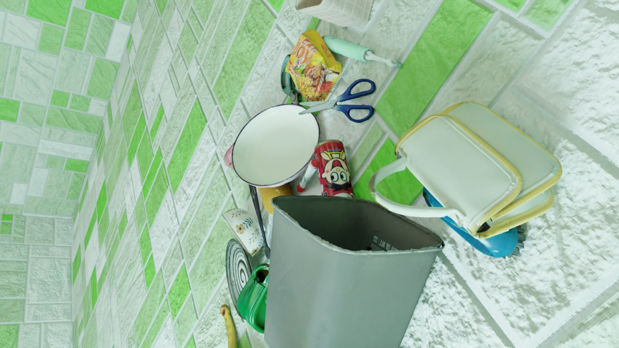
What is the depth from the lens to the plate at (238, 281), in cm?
98.0
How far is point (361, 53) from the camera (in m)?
0.776
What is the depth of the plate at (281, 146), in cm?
88.3
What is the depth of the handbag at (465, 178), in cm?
50.5
